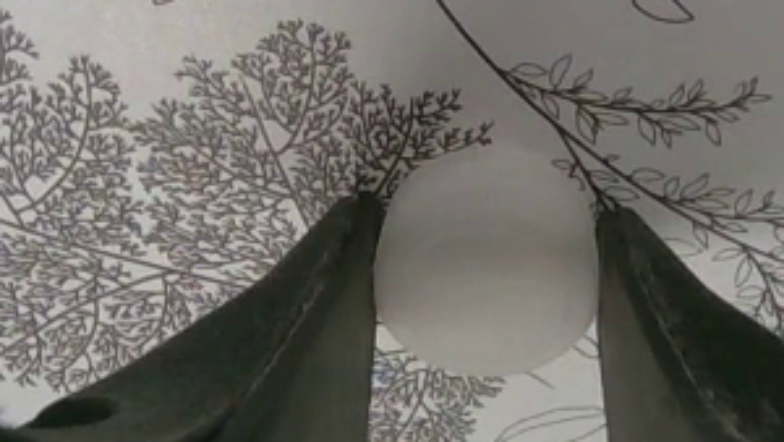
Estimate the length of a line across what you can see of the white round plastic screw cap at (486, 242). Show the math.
True span ≈ 3.2 cm
Edges: (486, 147), (486, 375)
Span in pixels = 375 - 147 = 228 px
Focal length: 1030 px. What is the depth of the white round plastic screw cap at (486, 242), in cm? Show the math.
Distance = focal length × true span / span in pixels = 1030 × 3.2 / 228 = 14.5 cm
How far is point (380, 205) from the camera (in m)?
0.148
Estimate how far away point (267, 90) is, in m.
0.140
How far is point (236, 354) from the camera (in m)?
0.088
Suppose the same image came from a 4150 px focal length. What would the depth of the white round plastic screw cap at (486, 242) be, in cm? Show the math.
Distance = focal length × true span / span in pixels = 4150 × 3.2 / 228 = 58.2 cm
